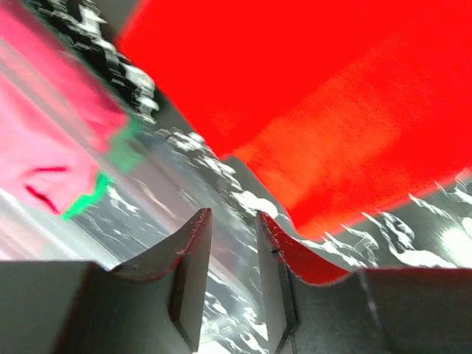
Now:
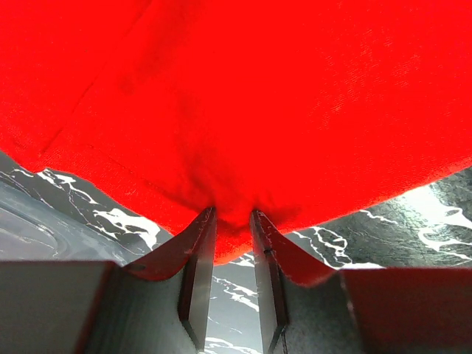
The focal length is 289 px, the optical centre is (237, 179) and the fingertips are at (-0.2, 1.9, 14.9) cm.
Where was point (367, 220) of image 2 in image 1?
[423, 209]
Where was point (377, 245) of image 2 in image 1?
[432, 233]
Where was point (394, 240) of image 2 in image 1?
[444, 230]
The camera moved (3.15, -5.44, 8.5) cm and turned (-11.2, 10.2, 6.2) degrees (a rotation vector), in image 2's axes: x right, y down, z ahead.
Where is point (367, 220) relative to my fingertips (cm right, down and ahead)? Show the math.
Same point in image 1: (423, 209)
Lens distortion: small
Corrected for the turn = (423, 209) rotated by (11.2, -10.2, -6.2) degrees = (357, 136)
Parallax in y = 136 - 220 = -84 px
Pixels from centre = 136 - 179 = -43 px
Depth = (focal length * move down - pixels from centre * move ahead) / parallax = (289 * (-5.44) - (-43) * 8.5) / (-84) = (-1572.16 - (-365.5)) / (-84) = -1206.66 / (-84) = 14.4 cm
Right of the camera = (x - centre x) * depth / focal length = (367 - 237) * 14.4 / 289 = 6.5 cm
Down from the camera = (y - centre y) * depth / focal length = (220 - 179) * 14.4 / 289 = 2.0 cm
Offset = (right, down, depth) - fingertips = (6.5, 2.0, 14.4) - (-0.2, 1.9, 14.9) = (6.7, 0.1, -0.5) cm
Would the fingertips close on that exact spot? no
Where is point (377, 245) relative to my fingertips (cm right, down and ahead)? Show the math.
Same point in image 1: (432, 233)
Lens distortion: small
Corrected for the turn = (432, 233) rotated by (11.2, -10.2, -6.2) degrees = (364, 157)
Parallax in y = 157 - 245 = -88 px
Pixels from centre = 157 - 179 = -22 px
Depth = (focal length * move down - pixels from centre * move ahead) / parallax = (289 * (-5.44) - (-22) * 8.5) / (-88) = (-1572.16 - (-187)) / (-88) = -1385.16 / (-88) = 15.7 cm
Right of the camera = (x - centre x) * depth / focal length = (377 - 237) * 15.7 / 289 = 7.6 cm
Down from the camera = (y - centre y) * depth / focal length = (245 - 179) * 15.7 / 289 = 3.6 cm
Offset = (right, down, depth) - fingertips = (7.6, 3.6, 15.7) - (-0.2, 1.9, 14.9) = (7.8, 1.7, 0.8) cm
Would the fingertips close on that exact spot? no
